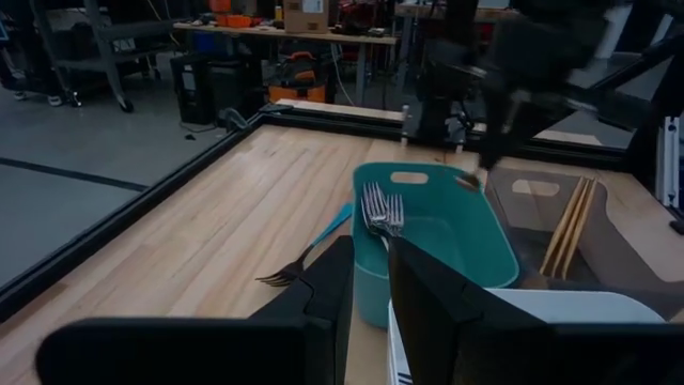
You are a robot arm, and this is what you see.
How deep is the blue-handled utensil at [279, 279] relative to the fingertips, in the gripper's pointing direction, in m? 0.222 m
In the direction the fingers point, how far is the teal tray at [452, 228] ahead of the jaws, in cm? 31.5 cm
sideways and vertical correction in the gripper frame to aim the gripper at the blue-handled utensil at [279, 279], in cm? left: 8.1 cm and down: 15.6 cm
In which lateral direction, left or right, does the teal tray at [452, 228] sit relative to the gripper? right
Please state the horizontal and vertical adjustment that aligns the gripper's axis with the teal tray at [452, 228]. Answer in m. right: 0.130 m and down: 0.139 m
